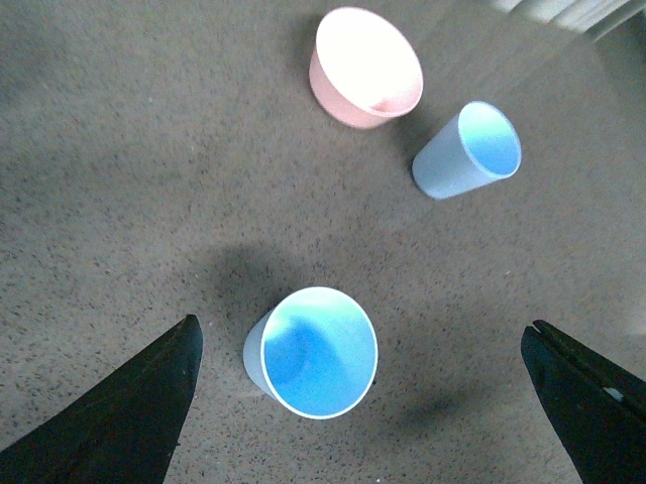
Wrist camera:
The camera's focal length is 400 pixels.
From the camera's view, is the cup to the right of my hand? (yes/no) yes
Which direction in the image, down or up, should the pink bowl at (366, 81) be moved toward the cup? down
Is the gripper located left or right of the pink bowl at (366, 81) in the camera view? left
